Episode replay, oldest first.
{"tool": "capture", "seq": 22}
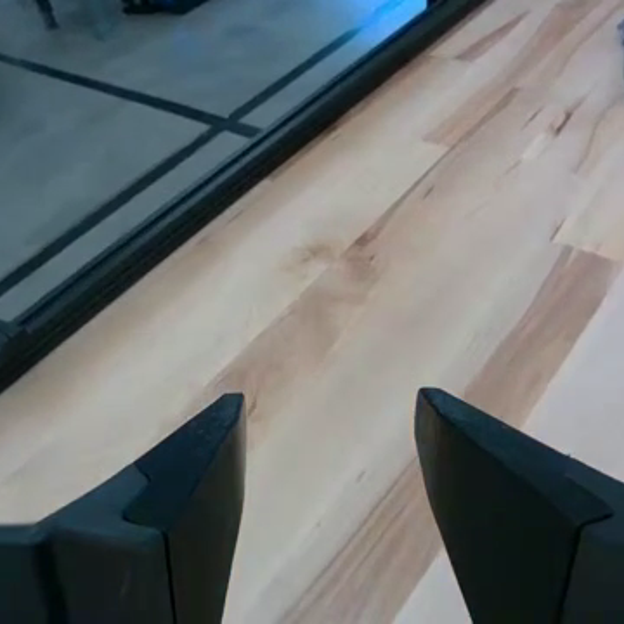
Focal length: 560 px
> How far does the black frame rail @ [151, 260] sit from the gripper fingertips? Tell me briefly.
Approximately 26.2 centimeters.
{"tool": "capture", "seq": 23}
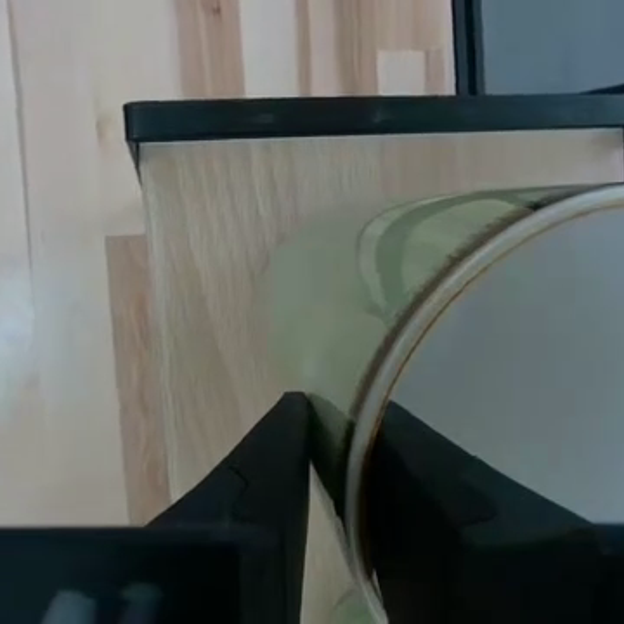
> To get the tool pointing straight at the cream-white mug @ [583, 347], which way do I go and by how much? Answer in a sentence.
Translate 5.8 centimeters to the right and 0.7 centimeters up.
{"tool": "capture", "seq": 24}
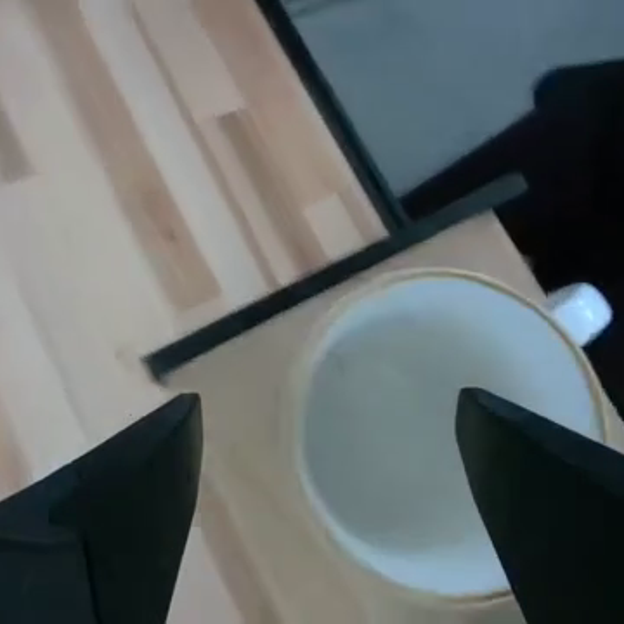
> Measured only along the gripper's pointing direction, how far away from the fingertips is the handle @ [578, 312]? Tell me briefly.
Around 8.9 centimeters to go.
